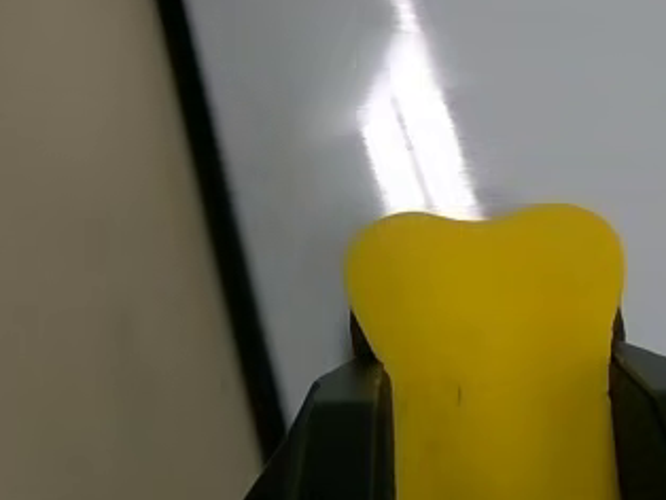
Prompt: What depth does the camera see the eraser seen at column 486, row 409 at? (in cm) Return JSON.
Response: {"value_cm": 8.9}

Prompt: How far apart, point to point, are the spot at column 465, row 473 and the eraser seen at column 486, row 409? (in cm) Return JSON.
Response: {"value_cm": 0.8}

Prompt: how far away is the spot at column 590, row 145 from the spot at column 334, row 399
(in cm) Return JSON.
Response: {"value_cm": 6.8}

